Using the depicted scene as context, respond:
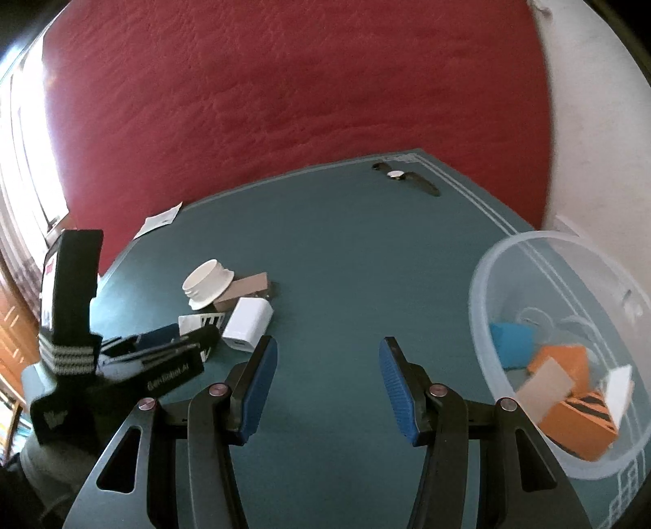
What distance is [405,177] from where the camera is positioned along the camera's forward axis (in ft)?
1.287

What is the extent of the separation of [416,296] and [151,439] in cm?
20.4

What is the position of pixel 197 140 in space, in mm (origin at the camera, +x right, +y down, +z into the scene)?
(-316, -335, 495)

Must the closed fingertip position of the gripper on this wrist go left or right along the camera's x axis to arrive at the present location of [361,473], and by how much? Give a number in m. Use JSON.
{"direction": "right", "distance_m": 0.020}

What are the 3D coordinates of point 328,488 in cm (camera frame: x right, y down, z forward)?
(0.2, 12.1, 10.6)

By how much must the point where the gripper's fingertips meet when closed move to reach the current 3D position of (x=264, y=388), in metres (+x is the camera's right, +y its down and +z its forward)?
(-0.026, 0.009, -0.037)

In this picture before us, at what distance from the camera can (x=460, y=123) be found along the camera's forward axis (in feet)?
1.570

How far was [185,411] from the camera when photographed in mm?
67

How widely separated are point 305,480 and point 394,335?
121 millimetres

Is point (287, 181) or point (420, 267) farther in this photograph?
point (287, 181)

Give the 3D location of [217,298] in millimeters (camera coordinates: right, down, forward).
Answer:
(-109, 22, 236)

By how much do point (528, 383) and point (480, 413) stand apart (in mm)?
87

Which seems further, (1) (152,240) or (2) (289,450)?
(1) (152,240)

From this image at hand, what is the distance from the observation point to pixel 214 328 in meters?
0.203

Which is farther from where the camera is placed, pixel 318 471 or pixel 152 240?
pixel 152 240

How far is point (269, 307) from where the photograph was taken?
0.210 meters

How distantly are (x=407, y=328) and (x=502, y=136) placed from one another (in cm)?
67.2

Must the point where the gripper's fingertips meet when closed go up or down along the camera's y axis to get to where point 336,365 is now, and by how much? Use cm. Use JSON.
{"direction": "down", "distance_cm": 2.7}

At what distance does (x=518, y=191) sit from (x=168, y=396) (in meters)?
0.918

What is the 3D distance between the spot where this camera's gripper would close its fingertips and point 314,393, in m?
0.052

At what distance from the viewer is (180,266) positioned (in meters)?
0.336

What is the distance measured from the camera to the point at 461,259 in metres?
0.226

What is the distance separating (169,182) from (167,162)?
0.057m

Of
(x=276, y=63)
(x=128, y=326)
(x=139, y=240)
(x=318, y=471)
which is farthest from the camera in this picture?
(x=139, y=240)

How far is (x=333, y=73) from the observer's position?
422 millimetres

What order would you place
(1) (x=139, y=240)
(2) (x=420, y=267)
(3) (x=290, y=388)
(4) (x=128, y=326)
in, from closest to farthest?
(3) (x=290, y=388) → (2) (x=420, y=267) → (4) (x=128, y=326) → (1) (x=139, y=240)

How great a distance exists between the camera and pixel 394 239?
273 millimetres
